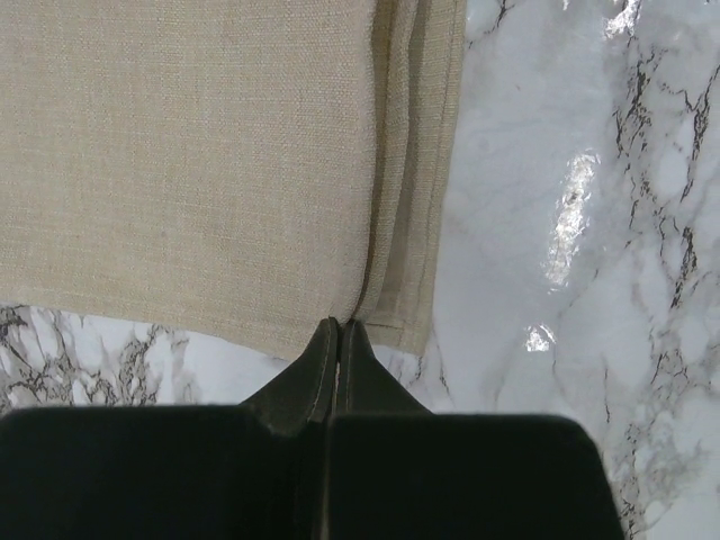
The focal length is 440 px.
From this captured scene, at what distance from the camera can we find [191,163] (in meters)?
0.17

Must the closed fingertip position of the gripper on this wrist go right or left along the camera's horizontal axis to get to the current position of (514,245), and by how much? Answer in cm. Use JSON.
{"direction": "right", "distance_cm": 6.4}

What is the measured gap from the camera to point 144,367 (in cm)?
22.3

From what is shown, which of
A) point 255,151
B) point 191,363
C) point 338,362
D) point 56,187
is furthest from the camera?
point 191,363

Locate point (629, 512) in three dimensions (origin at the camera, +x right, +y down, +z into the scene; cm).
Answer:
(12.0, 10.6, 19.6)

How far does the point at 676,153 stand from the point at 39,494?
180 mm

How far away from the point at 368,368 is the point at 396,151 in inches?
3.27

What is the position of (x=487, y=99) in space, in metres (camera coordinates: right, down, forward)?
(0.043, -0.060, 0.151)

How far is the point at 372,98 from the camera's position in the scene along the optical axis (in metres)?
0.14

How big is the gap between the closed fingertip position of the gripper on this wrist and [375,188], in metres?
0.05

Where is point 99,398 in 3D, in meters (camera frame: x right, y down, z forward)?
(-0.143, 0.067, 0.238)

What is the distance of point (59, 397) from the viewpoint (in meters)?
0.24

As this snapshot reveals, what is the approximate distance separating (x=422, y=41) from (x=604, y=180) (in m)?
0.08

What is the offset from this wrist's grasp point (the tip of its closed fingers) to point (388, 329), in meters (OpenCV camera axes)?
(0.017, 0.003, 0.033)

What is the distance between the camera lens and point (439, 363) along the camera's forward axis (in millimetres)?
189

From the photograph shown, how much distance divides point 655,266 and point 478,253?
0.06 m

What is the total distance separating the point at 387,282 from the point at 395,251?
0.01 metres

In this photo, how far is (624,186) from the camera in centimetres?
15.2

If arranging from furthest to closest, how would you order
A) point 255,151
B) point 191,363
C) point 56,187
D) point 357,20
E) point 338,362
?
point 191,363
point 56,187
point 255,151
point 357,20
point 338,362

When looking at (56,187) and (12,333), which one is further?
(12,333)

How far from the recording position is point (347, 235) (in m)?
0.16

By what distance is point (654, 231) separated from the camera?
0.15 m

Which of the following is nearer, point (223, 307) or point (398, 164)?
point (398, 164)

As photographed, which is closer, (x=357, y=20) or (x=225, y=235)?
(x=357, y=20)

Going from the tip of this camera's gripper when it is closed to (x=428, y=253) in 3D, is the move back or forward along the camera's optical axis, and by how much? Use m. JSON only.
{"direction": "forward", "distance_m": 0.022}

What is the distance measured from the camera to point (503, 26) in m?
0.14

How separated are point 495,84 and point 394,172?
4.5 centimetres
